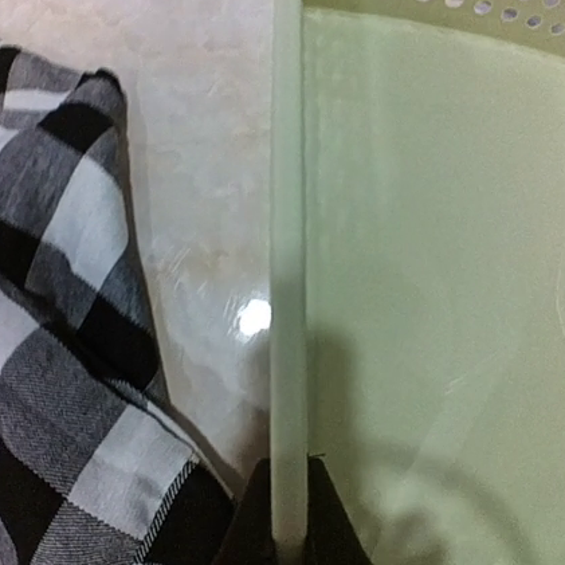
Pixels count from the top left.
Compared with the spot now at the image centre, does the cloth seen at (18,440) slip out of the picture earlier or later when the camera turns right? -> earlier
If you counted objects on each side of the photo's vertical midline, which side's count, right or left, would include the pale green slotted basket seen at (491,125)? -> right
